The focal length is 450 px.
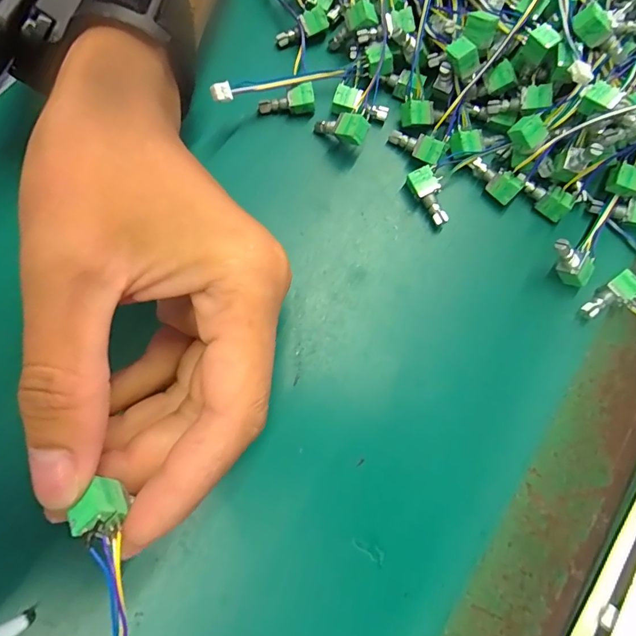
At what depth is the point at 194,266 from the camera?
0.417 feet

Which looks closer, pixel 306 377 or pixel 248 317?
pixel 248 317

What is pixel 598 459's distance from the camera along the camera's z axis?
19.7 cm

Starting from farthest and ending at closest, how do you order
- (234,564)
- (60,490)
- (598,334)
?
(598,334) > (234,564) > (60,490)

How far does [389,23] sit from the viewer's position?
0.673 ft

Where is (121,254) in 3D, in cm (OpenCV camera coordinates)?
(-5.6, -1.9, 12.6)

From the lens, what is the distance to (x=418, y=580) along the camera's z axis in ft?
0.612

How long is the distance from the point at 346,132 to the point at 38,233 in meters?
0.135

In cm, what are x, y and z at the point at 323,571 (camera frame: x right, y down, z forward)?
(0.2, 9.6, 18.7)

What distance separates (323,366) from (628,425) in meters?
0.134

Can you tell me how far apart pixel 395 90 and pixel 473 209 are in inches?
2.89

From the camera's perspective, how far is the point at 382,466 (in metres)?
0.193

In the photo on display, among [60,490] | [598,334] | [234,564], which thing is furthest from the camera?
[598,334]

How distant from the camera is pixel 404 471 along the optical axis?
0.631ft

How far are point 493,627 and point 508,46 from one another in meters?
0.249

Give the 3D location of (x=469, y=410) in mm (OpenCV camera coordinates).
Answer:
(64, 38, 197)

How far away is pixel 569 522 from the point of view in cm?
19.3

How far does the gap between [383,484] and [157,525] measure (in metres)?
0.094

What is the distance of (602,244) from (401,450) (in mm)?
138

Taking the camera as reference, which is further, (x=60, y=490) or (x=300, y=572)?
(x=300, y=572)

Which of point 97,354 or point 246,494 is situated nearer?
point 97,354

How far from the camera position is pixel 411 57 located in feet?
0.682

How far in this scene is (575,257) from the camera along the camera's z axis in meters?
0.193
